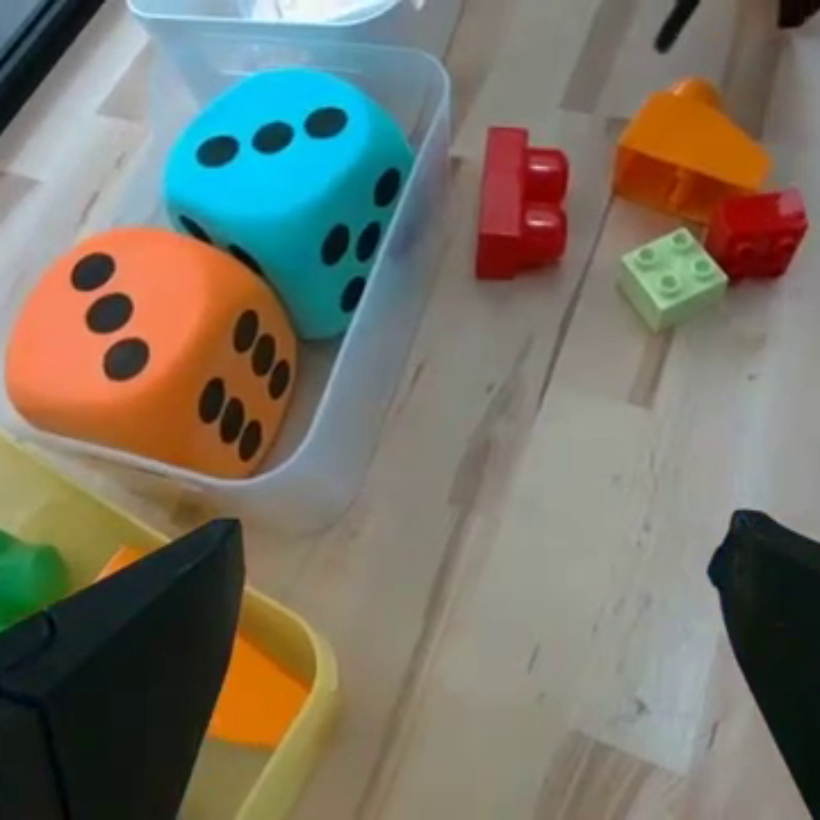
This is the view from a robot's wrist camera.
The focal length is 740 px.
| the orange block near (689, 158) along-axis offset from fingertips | 24 centimeters. |
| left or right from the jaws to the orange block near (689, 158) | Right. |
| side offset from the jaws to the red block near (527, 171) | 4 centimeters right. |
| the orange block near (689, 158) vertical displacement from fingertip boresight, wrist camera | 5 centimeters up. |
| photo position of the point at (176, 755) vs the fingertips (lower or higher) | Lower. |
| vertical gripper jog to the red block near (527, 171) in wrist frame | 5 centimeters up. |
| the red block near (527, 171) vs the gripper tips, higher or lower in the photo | Higher. |
